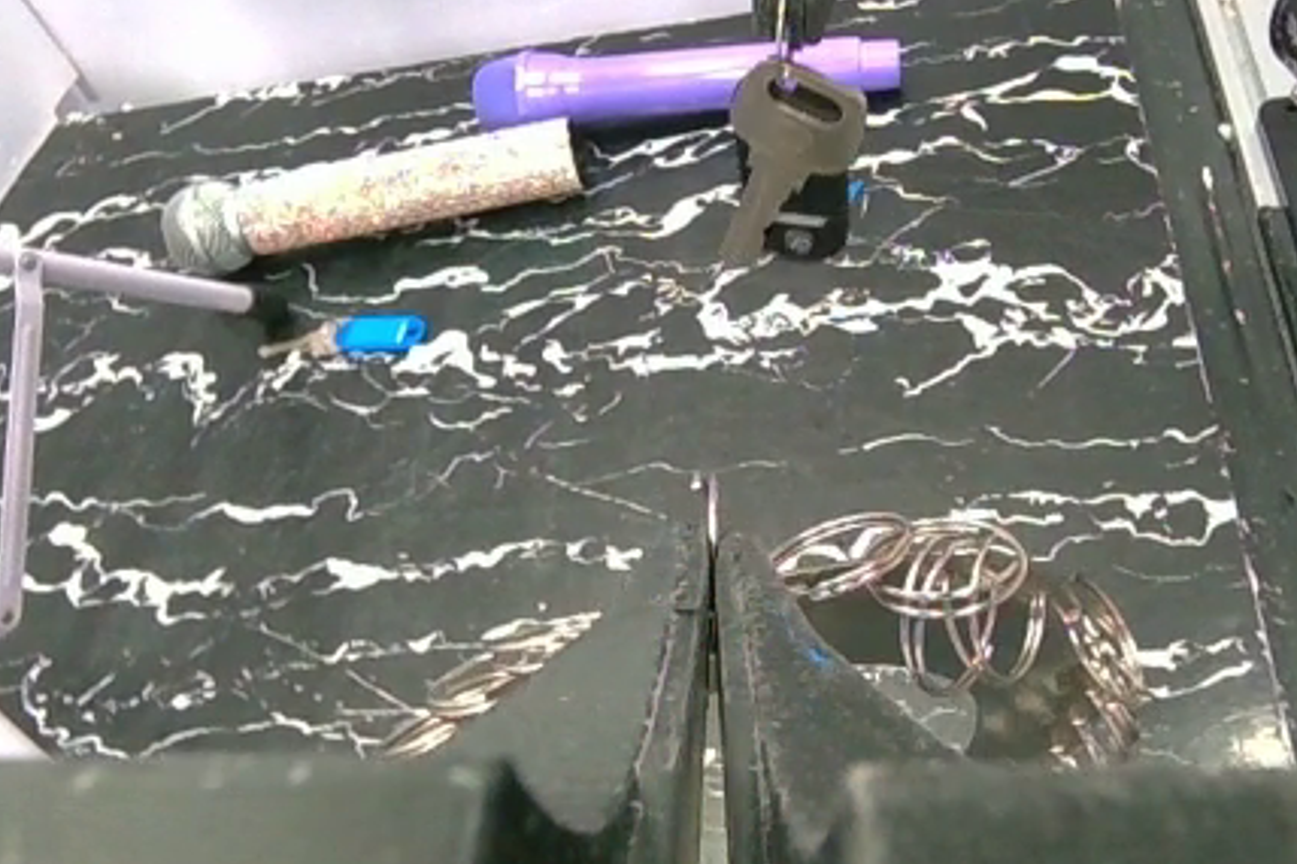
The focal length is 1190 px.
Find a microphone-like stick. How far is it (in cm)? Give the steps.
Location: (219, 225)
Edges: (165, 235), (577, 164)
Apparent span = √((577 - 165)² + (235 - 164)²) = 418 px
Real span ≈ 22.4 cm
Distance = focal length × real span / apparent span = 1190 × 22.4 / 418 = 63.8 cm
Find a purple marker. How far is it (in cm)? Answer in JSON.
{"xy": [537, 83], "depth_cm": 63.9}
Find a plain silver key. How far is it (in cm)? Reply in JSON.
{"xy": [798, 119], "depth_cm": 21.6}
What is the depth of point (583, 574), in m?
0.48
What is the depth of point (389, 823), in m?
0.04
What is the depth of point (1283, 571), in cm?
42.6
